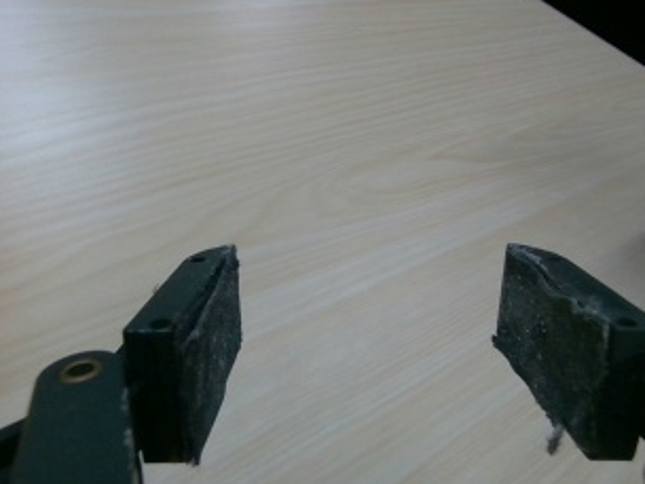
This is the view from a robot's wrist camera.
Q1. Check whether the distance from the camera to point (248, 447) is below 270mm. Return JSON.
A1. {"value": true}

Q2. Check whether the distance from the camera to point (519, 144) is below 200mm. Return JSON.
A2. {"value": false}

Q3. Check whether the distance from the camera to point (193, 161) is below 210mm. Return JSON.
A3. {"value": false}

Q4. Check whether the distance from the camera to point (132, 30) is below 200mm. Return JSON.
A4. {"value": false}

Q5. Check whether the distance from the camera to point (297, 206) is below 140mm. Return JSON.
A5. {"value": false}

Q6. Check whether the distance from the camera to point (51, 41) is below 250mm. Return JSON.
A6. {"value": false}

